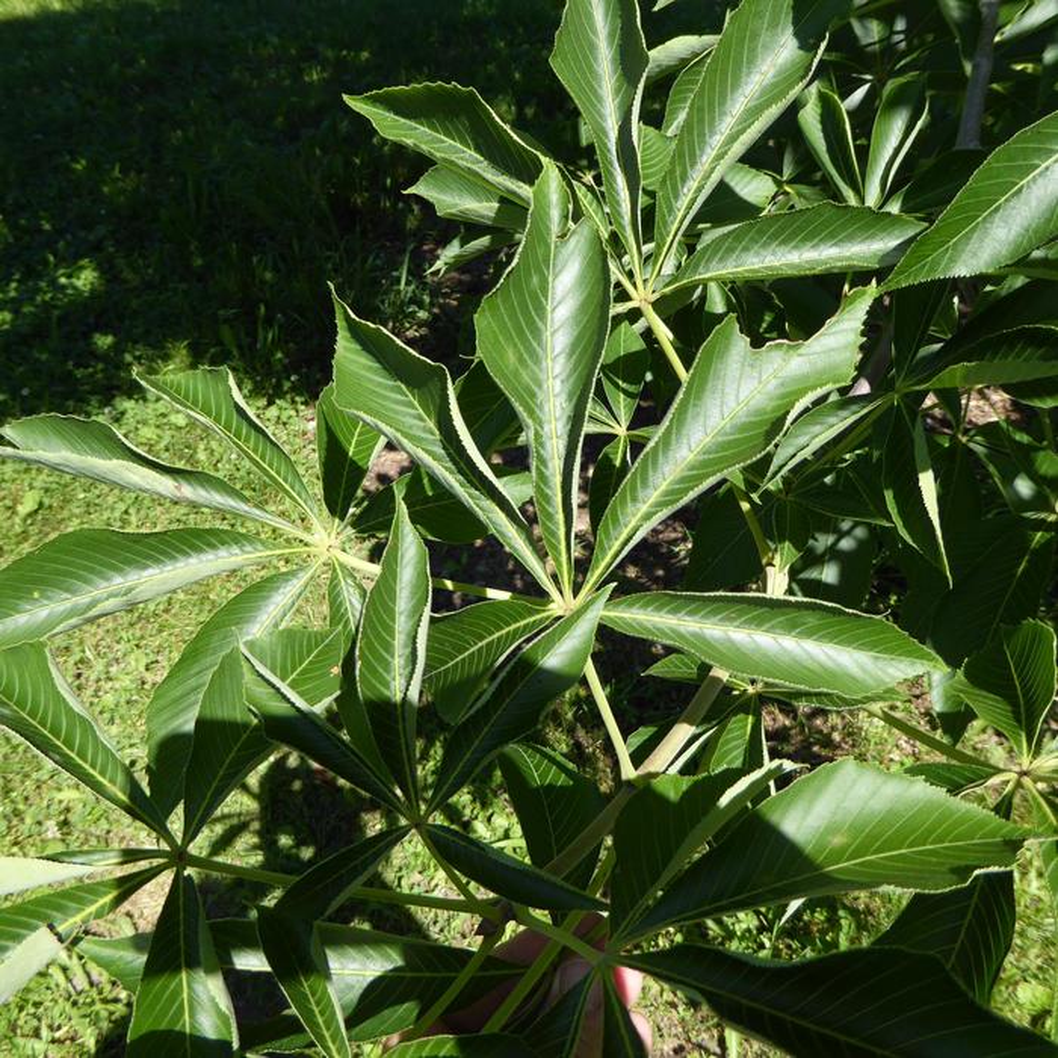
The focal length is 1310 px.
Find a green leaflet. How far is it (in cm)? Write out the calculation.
Location: (352, 968)
Edge pixels: (77, 946), (522, 974)
Size in pixels = √((522 − 77)² + (974 − 946)²) = 446 px
Actual size ≈ 14.0 cm
Distance from the camera = focal length × actual size ÷ size in pixels = 1310 × 14.0 ÷ 446 = 41.1 cm
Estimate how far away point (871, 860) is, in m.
0.352
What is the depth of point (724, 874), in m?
0.371
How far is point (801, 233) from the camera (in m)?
0.466
